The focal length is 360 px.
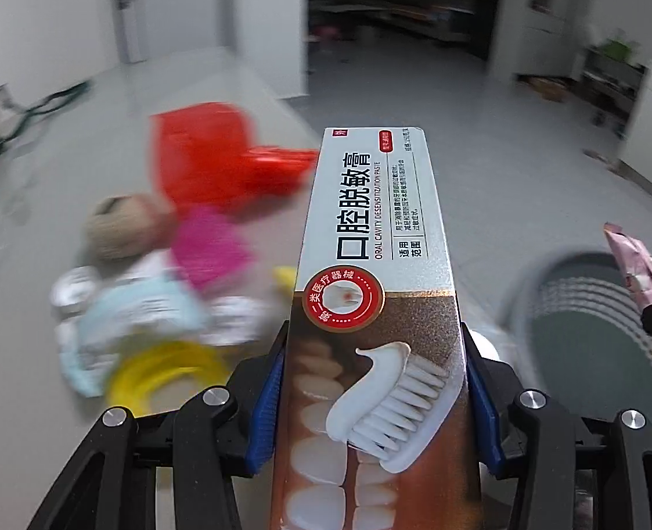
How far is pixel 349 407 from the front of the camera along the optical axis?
0.286ft

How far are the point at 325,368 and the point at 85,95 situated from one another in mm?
935

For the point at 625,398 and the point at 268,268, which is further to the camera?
the point at 625,398

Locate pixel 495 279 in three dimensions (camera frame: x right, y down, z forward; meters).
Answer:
(0.613, 0.061, 1.192)

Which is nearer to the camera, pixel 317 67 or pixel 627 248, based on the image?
pixel 627 248

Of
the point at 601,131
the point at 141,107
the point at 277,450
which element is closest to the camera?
the point at 277,450

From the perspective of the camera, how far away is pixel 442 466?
7.4 cm

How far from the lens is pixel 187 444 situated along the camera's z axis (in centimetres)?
6.4

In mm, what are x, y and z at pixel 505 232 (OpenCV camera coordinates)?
(754, -130, 1364)

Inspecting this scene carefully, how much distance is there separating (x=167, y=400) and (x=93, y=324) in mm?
64

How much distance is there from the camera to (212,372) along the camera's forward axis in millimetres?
197

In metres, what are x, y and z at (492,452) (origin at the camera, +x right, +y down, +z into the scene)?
(0.035, 0.043, 0.065)

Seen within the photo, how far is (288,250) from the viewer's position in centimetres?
27.9

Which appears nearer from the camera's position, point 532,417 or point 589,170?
point 532,417

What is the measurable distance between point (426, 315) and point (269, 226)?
0.216 metres

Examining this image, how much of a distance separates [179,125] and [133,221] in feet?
0.273

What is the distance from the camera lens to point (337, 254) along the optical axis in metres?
0.119

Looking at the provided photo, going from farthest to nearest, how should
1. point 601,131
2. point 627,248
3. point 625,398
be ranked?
point 601,131, point 625,398, point 627,248

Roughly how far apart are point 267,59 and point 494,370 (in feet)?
7.807

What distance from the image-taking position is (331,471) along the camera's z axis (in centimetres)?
7.7

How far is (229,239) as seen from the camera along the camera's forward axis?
0.773ft

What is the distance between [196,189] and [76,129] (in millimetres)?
478

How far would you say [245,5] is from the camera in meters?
1.688
